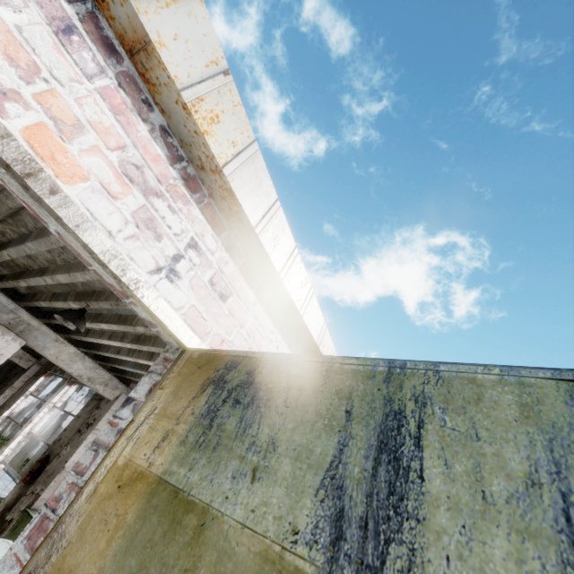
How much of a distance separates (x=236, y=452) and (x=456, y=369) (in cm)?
98

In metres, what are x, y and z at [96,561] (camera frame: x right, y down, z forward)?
(-0.80, 1.16, 1.21)

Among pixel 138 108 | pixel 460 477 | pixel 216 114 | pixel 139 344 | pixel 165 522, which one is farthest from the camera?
pixel 139 344

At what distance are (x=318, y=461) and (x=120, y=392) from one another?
7.54 metres

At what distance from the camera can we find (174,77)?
183 centimetres

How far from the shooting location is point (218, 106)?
2150 millimetres

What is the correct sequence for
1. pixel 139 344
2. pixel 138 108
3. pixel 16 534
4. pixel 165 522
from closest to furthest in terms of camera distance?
pixel 165 522
pixel 138 108
pixel 139 344
pixel 16 534

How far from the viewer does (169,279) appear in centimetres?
205

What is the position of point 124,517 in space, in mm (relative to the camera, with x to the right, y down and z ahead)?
(-741, 1051, 1306)

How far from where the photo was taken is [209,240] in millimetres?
2365

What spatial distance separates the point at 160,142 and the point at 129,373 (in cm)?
659

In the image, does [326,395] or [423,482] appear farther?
[326,395]

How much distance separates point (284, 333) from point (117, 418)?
5.81 ft

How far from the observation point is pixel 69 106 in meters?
1.56

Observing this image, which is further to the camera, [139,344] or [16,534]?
[16,534]

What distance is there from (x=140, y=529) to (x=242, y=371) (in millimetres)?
786

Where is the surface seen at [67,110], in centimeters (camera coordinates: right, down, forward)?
(-119, -95, 155)

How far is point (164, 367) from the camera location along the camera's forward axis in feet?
7.05

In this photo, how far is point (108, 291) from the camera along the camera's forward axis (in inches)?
159

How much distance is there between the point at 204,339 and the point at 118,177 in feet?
4.16

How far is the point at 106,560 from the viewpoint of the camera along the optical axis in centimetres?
119

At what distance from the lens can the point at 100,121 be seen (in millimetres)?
1688
